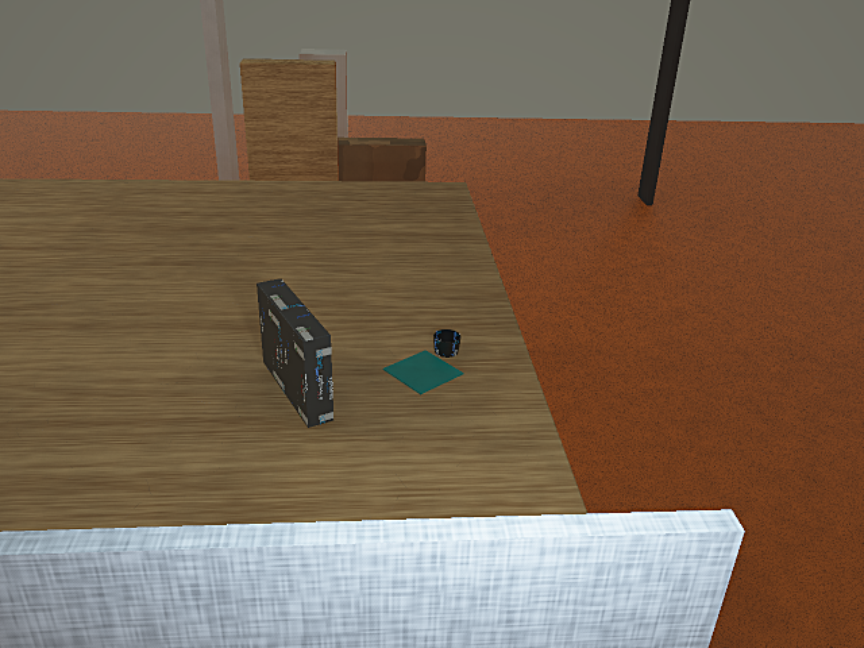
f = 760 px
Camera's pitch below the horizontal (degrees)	29
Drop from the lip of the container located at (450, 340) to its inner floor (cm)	2
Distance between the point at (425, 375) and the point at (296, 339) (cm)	22
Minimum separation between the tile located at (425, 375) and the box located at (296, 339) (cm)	11
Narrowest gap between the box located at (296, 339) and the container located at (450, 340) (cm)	19
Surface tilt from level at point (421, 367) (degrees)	0
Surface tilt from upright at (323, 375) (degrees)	0
